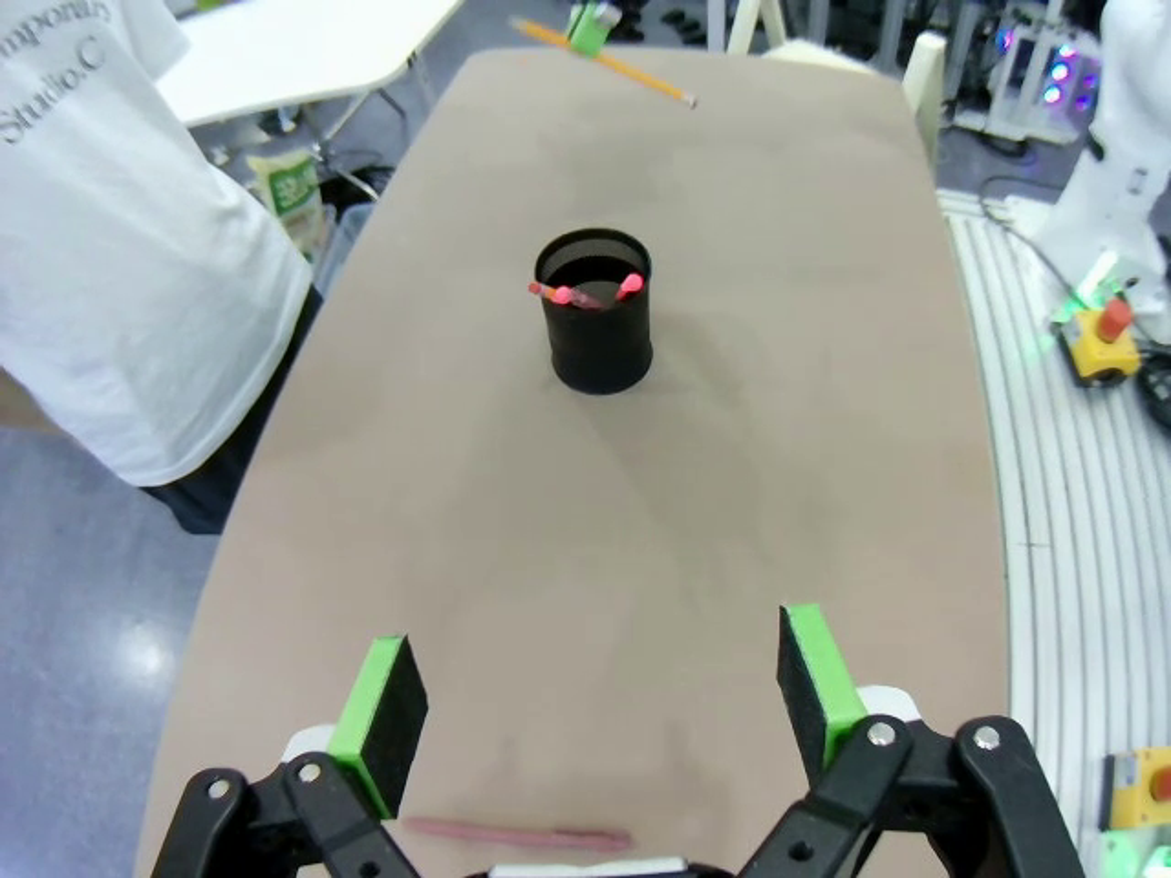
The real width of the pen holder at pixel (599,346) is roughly 0.073 m.
